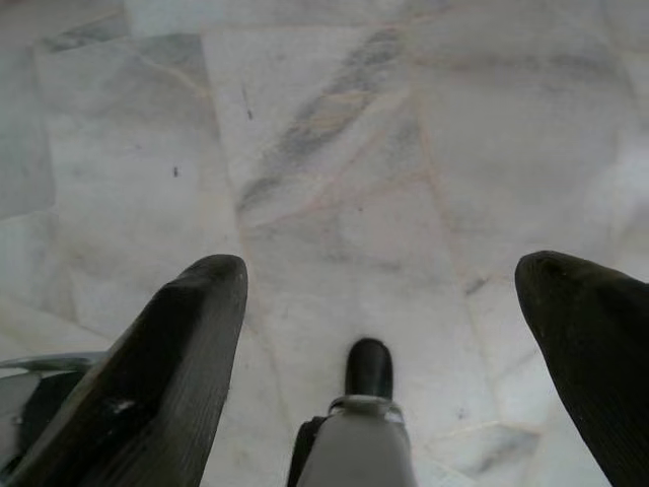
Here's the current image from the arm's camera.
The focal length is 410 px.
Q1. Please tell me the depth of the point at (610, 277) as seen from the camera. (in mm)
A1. It's 76mm away.

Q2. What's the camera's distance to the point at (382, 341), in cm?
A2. 64.6cm.

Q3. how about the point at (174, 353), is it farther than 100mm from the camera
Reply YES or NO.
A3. NO.

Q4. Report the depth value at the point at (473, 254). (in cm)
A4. The camera is 63.8cm from the point at (473, 254).

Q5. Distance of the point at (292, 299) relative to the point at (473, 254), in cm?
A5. About 29.5cm.

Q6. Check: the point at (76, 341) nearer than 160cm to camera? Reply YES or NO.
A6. YES.

